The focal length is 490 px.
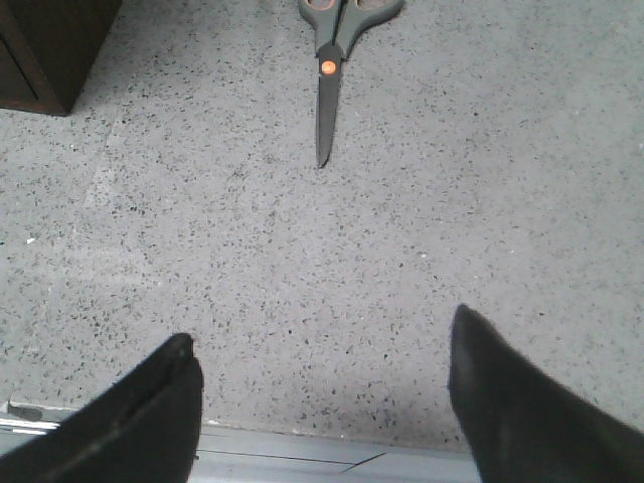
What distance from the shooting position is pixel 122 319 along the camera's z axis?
0.258 metres

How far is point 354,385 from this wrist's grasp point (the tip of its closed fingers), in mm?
143

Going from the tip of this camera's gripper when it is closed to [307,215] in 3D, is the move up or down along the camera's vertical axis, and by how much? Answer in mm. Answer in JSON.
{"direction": "up", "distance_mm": 40}

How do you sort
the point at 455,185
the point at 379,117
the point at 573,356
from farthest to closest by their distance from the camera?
1. the point at 379,117
2. the point at 455,185
3. the point at 573,356

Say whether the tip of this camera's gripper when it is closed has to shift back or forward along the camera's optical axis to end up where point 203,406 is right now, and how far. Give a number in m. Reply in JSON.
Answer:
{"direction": "forward", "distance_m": 0.124}

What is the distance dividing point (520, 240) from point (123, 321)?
229 millimetres

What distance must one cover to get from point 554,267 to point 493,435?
8.75 inches

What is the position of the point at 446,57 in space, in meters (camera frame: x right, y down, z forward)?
(0.094, -0.127, 0.368)

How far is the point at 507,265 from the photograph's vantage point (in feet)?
0.947

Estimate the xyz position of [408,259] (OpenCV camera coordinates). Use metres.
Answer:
(0.052, 0.017, 0.286)

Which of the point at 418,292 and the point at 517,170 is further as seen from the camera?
the point at 517,170

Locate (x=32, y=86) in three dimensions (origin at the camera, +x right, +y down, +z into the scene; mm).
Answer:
(-167, -84, 291)

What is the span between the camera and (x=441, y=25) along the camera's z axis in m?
0.384

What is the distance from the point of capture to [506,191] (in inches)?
12.35

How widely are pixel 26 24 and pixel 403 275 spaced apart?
0.240 m

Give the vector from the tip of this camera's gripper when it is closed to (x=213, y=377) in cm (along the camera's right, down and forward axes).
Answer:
(-5.5, 4.2, 13.1)

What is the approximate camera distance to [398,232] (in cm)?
29.4

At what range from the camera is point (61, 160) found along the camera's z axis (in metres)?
0.300

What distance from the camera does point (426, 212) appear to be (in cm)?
30.2

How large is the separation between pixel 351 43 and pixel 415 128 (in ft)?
0.270

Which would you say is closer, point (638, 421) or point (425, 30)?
point (638, 421)

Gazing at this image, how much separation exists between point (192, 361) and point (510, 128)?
0.971ft

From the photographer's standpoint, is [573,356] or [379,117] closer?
[573,356]

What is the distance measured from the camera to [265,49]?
358mm

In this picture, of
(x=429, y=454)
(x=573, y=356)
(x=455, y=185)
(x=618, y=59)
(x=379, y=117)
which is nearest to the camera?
(x=429, y=454)

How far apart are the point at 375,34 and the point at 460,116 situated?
0.307ft

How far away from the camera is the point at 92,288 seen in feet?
0.867
